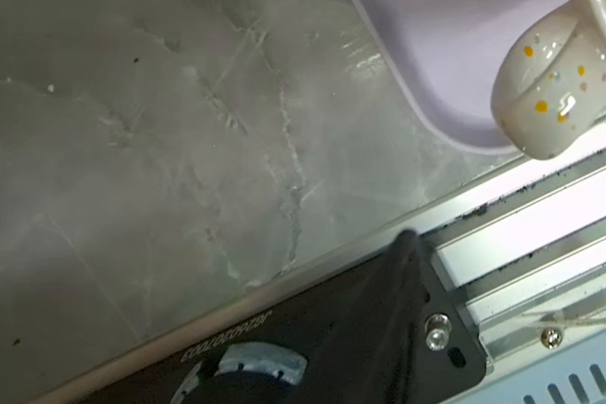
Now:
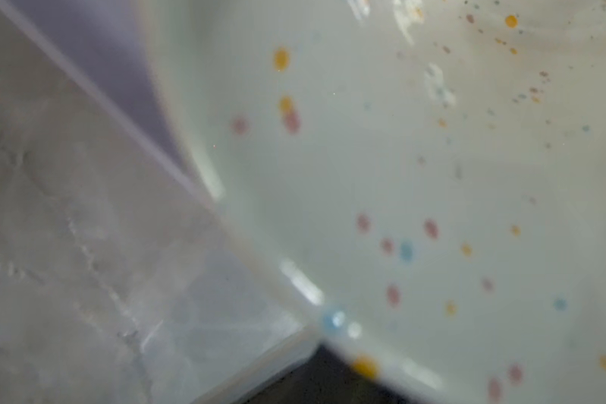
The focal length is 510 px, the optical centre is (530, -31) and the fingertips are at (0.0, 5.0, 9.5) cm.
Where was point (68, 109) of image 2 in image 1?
[306, 7]
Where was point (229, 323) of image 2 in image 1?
[370, 192]
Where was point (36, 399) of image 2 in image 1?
[212, 230]
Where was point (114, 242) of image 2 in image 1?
[307, 112]
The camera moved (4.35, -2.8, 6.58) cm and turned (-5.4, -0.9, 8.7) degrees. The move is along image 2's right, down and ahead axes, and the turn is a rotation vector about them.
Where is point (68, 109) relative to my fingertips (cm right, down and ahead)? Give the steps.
In image 1: (306, 7)
Lens distortion: small
With the camera's turn undone = (306, 7) rotated by (5.4, 0.9, -8.7) degrees = (321, -9)
Parallax in x = 321 − 68 = 253 px
Pixels from centre = 321 − 530 = -209 px
Depth = (focal length × move right − pixels from centre × move ahead) / parallax = (510 × 4.35 − (-209) × 6.58) / 253 = (2218.5 − (-1375.22)) / 253 = 3593.72 / 253 = 14.2 cm
Right of the camera ≈ -12.9 cm
Down from the camera ≈ 3.7 cm
From the fingertips = (right, down, depth) − fingertips = (-12.9, 3.7, 14.2) − (0.0, 5.0, 9.5) = (-12.9, -1.3, 4.7) cm
If I closed now, would that point be between the fingertips? no
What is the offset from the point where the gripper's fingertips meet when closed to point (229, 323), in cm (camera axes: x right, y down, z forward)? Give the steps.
In image 1: (370, 192)
Lens distortion: small
With the camera's turn undone = (370, 192) rotated by (5.4, 0.9, -8.7) degrees = (415, 156)
Parallax in x = 415 − 229 = 186 px
Pixels from centre = 415 − 530 = -115 px
Depth = (focal length × move right − pixels from centre × move ahead) / parallax = (510 × 4.35 − (-115) × 6.58) / 186 = (2218.5 − (-756.7)) / 186 = 2975.2 / 186 = 16.0 cm
Right of the camera ≈ -9.4 cm
Down from the camera ≈ 10.4 cm
From the fingertips = (right, down, depth) − fingertips = (-9.4, 10.4, 16.0) − (0.0, 5.0, 9.5) = (-9.4, 5.4, 6.5) cm
If I closed now, would that point be between the fingertips? no
